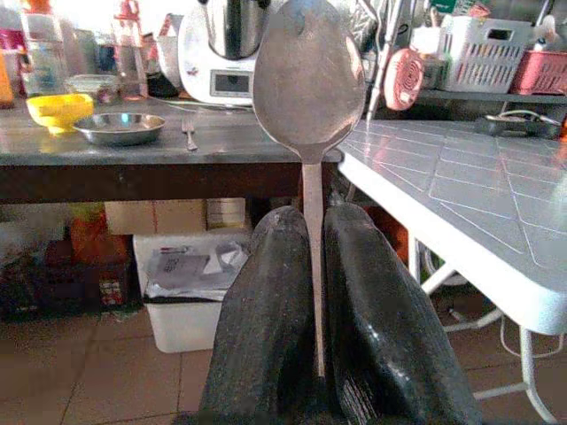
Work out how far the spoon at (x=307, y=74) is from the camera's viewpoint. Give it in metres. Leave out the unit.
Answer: 0.12
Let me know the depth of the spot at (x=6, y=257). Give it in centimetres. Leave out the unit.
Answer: 112
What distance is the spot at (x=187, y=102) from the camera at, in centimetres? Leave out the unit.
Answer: 101
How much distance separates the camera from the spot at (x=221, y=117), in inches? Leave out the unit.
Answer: 35
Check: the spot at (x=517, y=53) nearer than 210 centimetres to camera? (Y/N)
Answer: Y
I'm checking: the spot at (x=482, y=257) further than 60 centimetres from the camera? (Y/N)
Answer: N
